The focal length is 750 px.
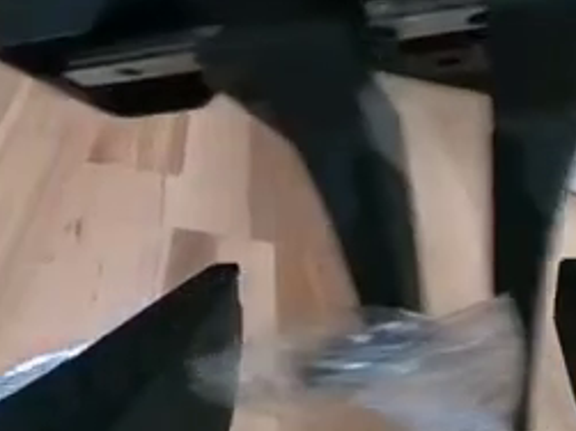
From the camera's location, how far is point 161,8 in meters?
0.155

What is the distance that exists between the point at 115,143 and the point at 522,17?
0.921 ft

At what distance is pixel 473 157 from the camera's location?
0.448m

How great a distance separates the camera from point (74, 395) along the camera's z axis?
69 millimetres

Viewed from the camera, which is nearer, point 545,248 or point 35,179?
point 545,248

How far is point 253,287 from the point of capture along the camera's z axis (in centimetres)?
30.5

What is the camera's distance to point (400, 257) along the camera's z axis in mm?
140

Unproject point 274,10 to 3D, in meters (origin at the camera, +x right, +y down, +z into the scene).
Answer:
(-0.002, -0.039, 0.140)

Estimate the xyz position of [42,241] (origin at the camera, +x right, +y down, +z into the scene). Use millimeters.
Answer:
(-95, 10, 300)

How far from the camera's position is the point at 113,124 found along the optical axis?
387 mm

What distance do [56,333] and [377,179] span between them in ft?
0.533

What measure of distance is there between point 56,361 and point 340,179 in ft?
0.494

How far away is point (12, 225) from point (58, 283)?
1.48 inches

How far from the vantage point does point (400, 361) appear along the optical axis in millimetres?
104

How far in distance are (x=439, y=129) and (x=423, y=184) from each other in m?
0.079

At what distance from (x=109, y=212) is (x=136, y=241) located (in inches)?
0.91

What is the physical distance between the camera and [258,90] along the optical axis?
0.139m

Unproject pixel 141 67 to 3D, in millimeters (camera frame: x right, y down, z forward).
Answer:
(-32, -33, 167)

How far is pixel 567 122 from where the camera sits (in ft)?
0.417
